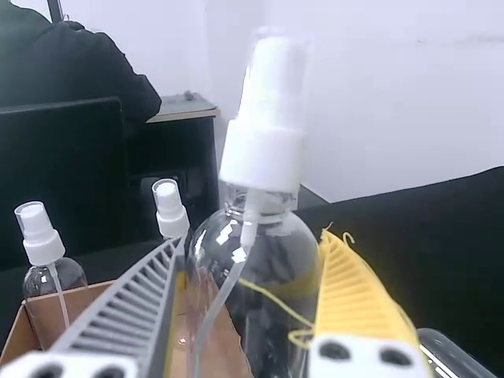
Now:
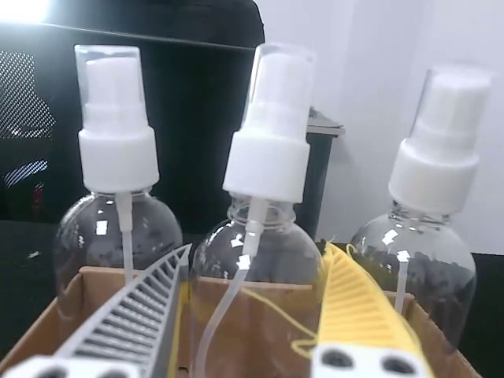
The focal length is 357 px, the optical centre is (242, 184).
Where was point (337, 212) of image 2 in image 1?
hidden
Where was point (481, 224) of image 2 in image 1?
[338, 197]
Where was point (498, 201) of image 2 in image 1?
[344, 178]
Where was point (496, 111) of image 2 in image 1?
[327, 112]
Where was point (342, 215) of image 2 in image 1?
hidden
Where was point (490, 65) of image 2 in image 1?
[316, 78]
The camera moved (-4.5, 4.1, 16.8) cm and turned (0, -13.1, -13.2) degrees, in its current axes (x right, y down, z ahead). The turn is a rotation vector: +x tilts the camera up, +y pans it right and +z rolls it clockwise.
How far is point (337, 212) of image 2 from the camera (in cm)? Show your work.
Same point in image 1: hidden, so can't triangulate
Depth ≈ 140.4 cm
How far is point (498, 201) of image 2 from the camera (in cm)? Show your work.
Same point in image 1: (344, 178)
Lens distortion: small
Corrected for the turn = (344, 178) rotated by (0, 13.1, 13.2) degrees = (438, 213)
Shift in x = 438 − 498 = -60 px
Pixels from centre = 438 − 242 = 196 px
Depth = (focal length × move right − pixels from centre × move ahead) ÷ shift = (357 × (-4.5) − 196 × 16.8) ÷ (-60) = (-1606.5 − 3292.8) ÷ (-60) = -4899.3 ÷ (-60) = 81.7 cm
